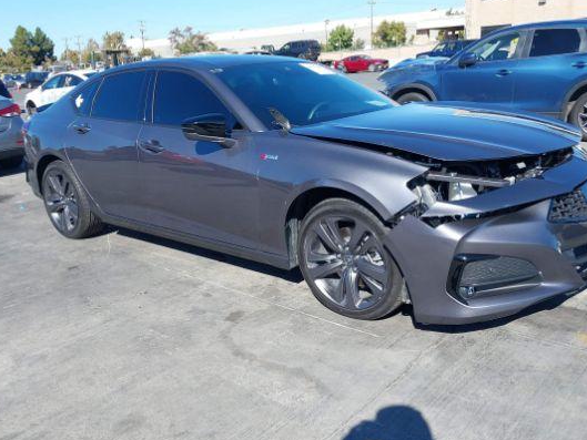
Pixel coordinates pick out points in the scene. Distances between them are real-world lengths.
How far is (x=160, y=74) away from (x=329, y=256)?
2148 mm

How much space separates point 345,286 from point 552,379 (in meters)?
1.26

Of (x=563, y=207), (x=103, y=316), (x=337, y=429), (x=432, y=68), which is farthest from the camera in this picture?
(x=432, y=68)

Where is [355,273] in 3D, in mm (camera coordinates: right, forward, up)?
(379, 3700, -325)

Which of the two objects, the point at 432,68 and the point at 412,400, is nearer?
the point at 412,400

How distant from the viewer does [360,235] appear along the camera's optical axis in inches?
140

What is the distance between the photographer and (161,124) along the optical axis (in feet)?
15.3

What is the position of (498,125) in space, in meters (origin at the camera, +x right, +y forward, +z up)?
(1.30, 3.85, 0.60)

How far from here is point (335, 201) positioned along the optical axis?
3.63 m

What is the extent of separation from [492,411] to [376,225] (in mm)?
1143

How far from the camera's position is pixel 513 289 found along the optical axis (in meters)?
3.22

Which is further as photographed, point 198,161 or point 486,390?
point 198,161

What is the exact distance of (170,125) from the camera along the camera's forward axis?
461 centimetres

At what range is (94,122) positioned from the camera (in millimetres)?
5266

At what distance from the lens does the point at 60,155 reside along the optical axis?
5.59m

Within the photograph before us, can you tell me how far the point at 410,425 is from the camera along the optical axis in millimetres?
2760

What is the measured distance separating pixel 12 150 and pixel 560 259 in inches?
325

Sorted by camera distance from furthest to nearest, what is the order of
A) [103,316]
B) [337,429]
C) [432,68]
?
[432,68], [103,316], [337,429]

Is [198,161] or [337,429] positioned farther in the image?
[198,161]

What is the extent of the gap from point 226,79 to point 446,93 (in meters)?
5.87

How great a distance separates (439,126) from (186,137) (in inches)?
70.4

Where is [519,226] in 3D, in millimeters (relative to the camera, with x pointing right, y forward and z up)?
(1172, 3149, -34)

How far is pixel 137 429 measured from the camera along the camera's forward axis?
2.85 metres
